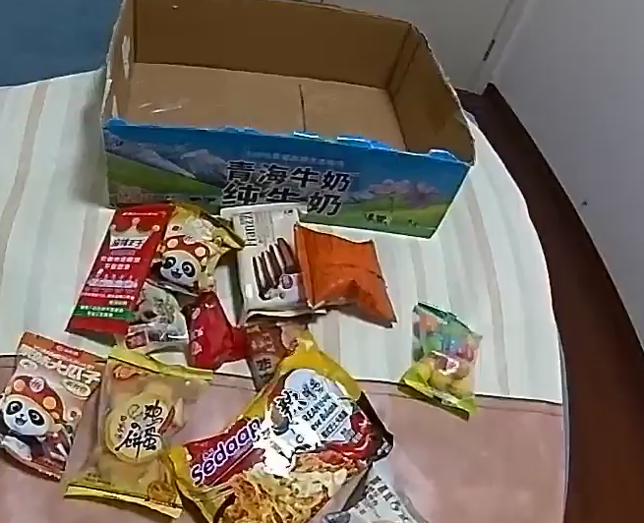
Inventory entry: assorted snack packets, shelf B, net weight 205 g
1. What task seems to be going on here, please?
Sorting or packing snacks
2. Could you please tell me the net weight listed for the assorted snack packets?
The listed net weight is 205 g.
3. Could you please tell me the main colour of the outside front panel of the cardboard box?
Mostly blue
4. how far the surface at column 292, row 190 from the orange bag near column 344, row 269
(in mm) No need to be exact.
about 88 mm
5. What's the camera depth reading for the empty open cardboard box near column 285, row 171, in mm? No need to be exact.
about 513 mm
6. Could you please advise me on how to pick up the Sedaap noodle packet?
Please grip it gently by a sealed edge so that the noodles inside aren't crushed.
